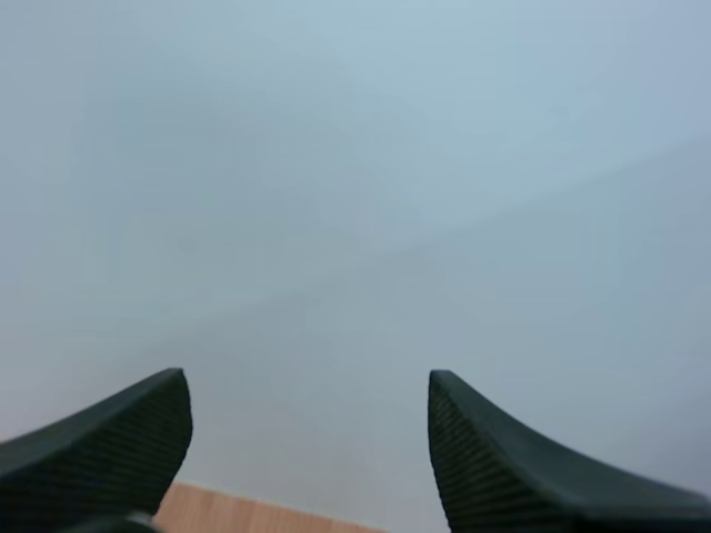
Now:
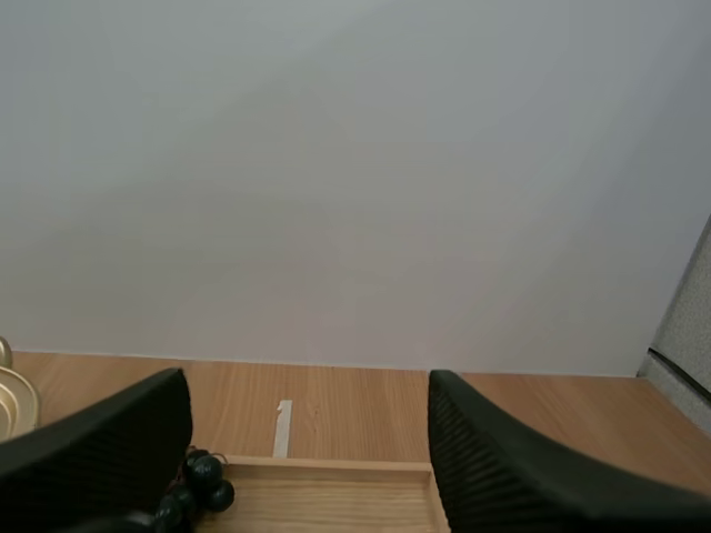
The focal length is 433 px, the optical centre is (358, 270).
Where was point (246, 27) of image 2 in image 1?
[330, 225]
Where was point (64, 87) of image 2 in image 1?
[129, 250]
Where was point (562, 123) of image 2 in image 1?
[684, 371]
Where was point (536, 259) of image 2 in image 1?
hidden
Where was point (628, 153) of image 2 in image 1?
out of view
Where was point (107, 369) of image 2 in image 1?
hidden
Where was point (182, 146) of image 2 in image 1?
[241, 320]
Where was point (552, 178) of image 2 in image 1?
[656, 419]
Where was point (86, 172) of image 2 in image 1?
[139, 325]
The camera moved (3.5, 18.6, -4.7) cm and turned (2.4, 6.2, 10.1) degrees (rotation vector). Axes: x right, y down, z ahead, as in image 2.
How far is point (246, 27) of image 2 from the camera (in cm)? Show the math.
In image 1: (330, 225)
Lens distortion: small
Without the rotation = (330, 225) rotated by (-2.4, -6.2, -10.1) degrees = (277, 253)
Shift in y = 253 - 27 = 226 px
Pixels from centre = 253 - 270 = -17 px
Depth = (focal length * move down - pixels from centre * move ahead) / shift = (433 * 18.6 - (-17) * (-4.7)) / 226 = (8053.8 - 79.9) / 226 = 7973.9 / 226 = 35.3 cm
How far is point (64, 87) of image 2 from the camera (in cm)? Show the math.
In image 1: (129, 250)
Lens distortion: small
Without the rotation = (129, 250) rotated by (-2.4, -6.2, -10.1) degrees = (67, 315)
Shift in y = 315 - 87 = 228 px
Pixels from centre = 315 - 270 = 45 px
Depth = (focal length * move down - pixels from centre * move ahead) / shift = (433 * 18.6 - 45 * (-4.7)) / 228 = (8053.8 - (-211.5)) / 228 = 8265.3 / 228 = 36.3 cm
